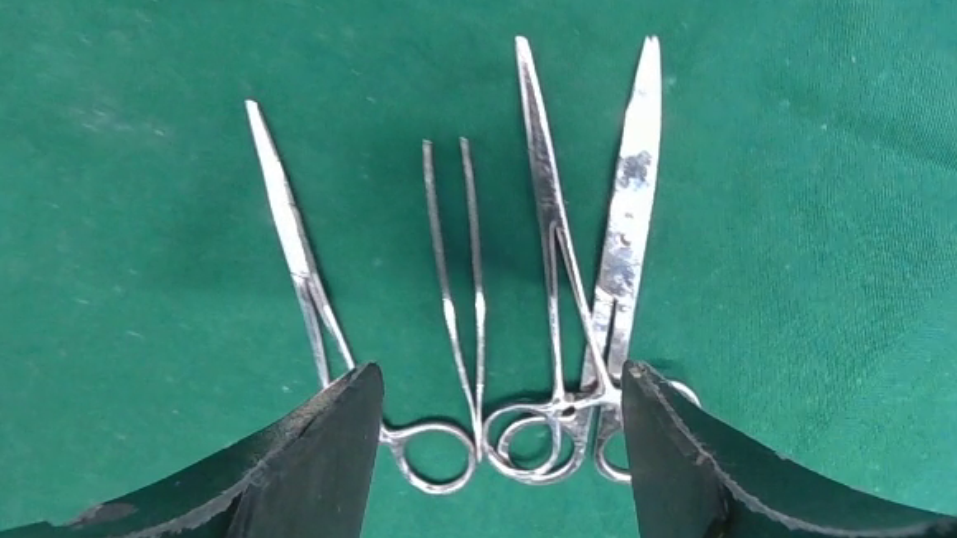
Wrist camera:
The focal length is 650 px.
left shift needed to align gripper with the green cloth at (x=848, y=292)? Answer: no
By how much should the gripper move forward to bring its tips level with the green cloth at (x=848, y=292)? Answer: Still 1.3 in.
